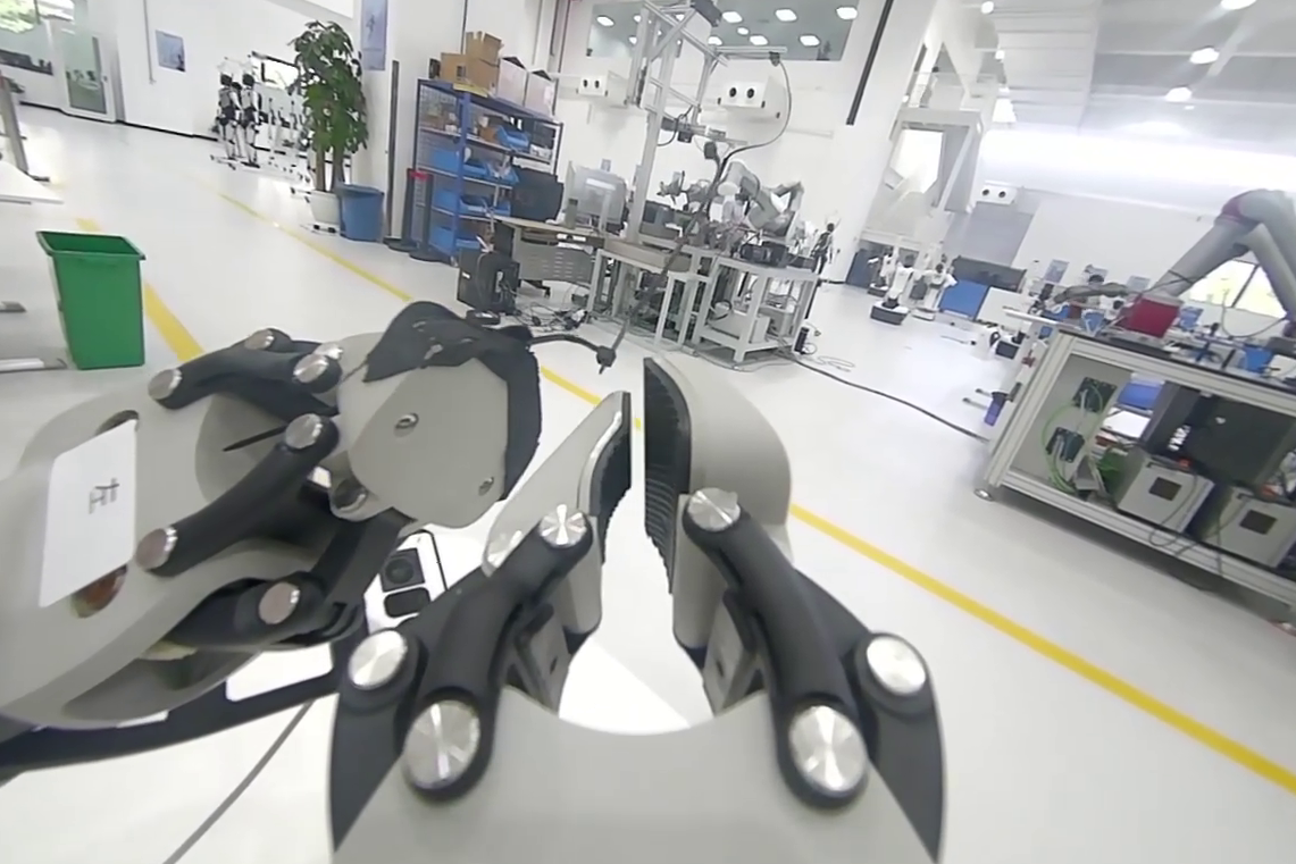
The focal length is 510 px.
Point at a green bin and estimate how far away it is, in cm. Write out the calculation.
Location: (93, 298)
Edges: (90, 236), (91, 370)
Span in pixels = √((91 − 90)² + (370 − 236)²) = 134 px
Real span ≈ 52.3 cm
Depth = focal length × real span ÷ span in pixels = 510 × 52.3 ÷ 134 = 199.1 cm
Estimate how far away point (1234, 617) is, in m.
2.09
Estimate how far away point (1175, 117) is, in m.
5.35
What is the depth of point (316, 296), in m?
3.24
